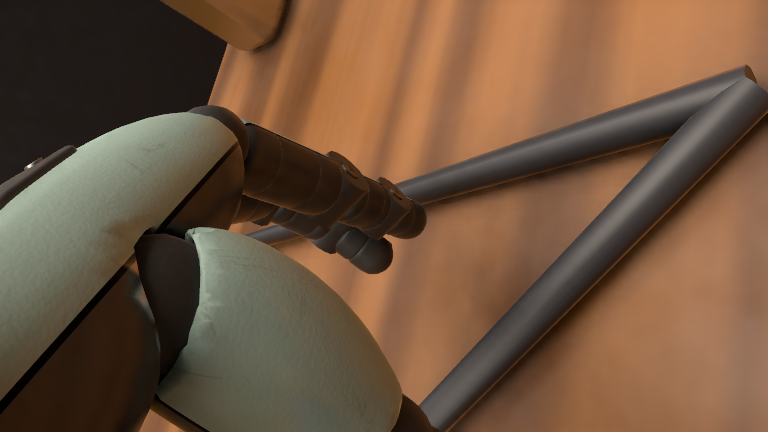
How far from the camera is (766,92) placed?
0.15 meters

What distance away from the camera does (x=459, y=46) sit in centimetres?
24.5

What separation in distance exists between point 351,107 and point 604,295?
5.95 inches

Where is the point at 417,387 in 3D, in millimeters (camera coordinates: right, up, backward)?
(10, -52, -199)

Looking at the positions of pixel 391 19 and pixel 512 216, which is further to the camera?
pixel 391 19

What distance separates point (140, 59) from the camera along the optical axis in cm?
188.2

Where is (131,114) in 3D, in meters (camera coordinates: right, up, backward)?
(-0.716, 0.288, -1.852)

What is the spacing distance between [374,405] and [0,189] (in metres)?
0.05

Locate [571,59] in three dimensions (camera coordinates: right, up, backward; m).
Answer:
(0.059, 0.049, -0.204)

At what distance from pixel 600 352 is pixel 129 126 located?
0.12 m

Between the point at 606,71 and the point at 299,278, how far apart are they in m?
0.14

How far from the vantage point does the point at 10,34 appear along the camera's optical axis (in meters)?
1.65

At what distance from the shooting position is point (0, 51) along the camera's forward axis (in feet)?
5.35

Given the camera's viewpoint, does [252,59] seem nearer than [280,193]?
No

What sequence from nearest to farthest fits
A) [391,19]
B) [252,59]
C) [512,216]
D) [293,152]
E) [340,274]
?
1. [293,152]
2. [512,216]
3. [340,274]
4. [391,19]
5. [252,59]

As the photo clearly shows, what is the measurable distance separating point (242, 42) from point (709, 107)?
0.888 feet

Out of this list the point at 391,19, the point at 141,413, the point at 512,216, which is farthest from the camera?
the point at 391,19

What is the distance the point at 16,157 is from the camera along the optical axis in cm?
164.0

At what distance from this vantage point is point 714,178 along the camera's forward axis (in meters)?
0.16

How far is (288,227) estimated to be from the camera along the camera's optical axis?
0.569 ft

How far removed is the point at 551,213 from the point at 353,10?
0.17 metres

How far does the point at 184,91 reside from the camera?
197.1cm

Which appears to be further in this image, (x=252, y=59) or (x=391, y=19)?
(x=252, y=59)
